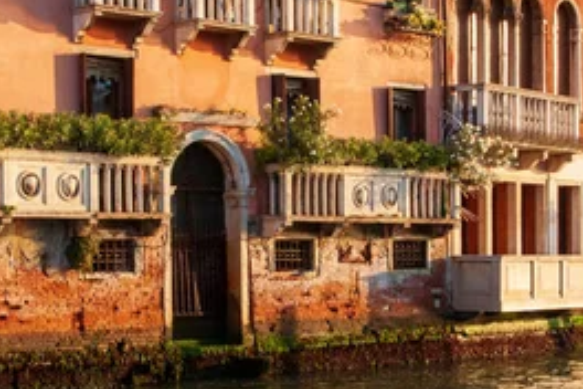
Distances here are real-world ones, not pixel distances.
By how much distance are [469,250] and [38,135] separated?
336 inches

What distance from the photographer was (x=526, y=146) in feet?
73.3

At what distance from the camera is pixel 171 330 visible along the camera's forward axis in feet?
57.8

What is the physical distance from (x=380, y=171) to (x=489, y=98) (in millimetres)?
2775

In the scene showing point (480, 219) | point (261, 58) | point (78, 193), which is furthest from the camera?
point (480, 219)

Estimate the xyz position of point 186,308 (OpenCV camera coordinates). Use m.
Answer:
(-1.20, 1.30, 18.15)

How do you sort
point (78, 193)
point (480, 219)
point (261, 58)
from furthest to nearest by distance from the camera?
point (480, 219) → point (261, 58) → point (78, 193)

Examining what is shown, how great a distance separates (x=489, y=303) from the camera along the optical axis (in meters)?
21.0

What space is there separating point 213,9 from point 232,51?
861 mm

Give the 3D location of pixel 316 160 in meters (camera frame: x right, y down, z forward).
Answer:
(0.30, -0.40, 18.79)

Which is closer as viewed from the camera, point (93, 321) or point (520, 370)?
point (93, 321)

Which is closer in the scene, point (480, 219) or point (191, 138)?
point (191, 138)

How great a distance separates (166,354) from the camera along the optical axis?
1717 centimetres

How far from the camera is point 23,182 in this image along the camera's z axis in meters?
15.6

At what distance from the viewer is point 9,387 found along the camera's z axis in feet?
51.3

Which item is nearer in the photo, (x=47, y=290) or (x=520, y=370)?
(x=47, y=290)

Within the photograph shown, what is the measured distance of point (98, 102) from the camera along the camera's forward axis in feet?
56.8

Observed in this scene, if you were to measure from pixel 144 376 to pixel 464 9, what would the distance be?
27.2 ft

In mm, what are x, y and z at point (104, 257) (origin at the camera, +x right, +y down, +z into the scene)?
(-1999, 673, 17017)

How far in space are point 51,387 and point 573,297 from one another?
8.94 m

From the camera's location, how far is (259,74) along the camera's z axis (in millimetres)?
19010

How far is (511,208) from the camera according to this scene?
23286 mm

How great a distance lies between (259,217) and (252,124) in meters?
1.10
